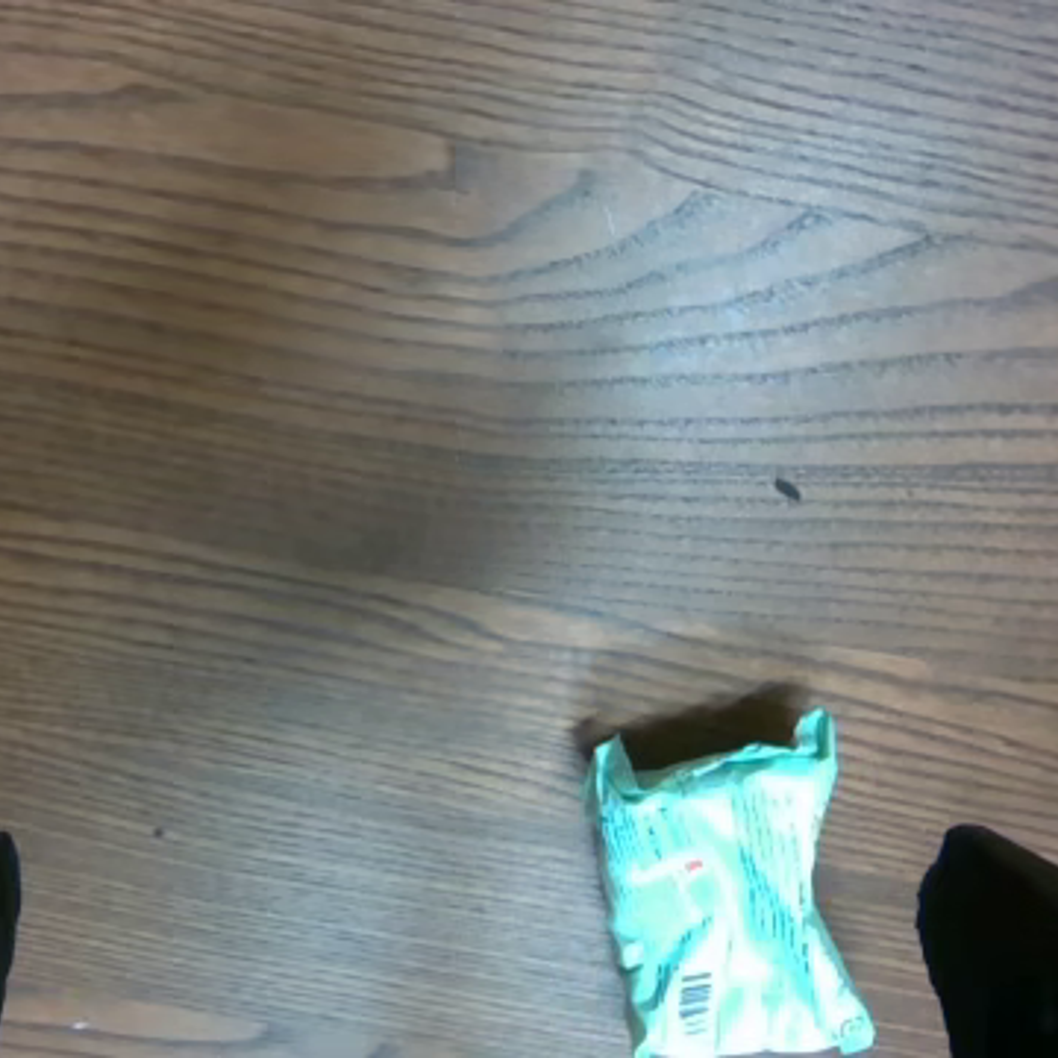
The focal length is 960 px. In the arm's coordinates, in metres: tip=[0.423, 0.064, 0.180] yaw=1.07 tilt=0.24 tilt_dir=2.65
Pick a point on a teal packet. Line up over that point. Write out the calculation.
Teal packet: at (739, 988)
Spot straight below the gripper: (458, 514)
Error right in the image ~ 0.085 m
Error up in the image ~ -0.139 m
Image right, in the arm's axes = (cos(yaw), sin(yaw)) = (cos(1.07), sin(1.07)) = (0.480, 0.877)
Image up, in the arm's axes = (-sin(yaw), cos(yaw)) = (-0.877, 0.480)
Move = error right * image right + error up * image up = 0.085 * (0.480, 0.877) + (-0.139) * (-0.877, 0.480) = (0.163, 0.008) m
Target = tip + move = (0.423, 0.064) + (0.163, 0.008) = (0.586, 0.072) m
Distance to move = sqrt(0.163**2 + 0.008**2) = 0.163 m
Lined up before moving (within 0.02 m)? 0.163 >= 0.02, so no
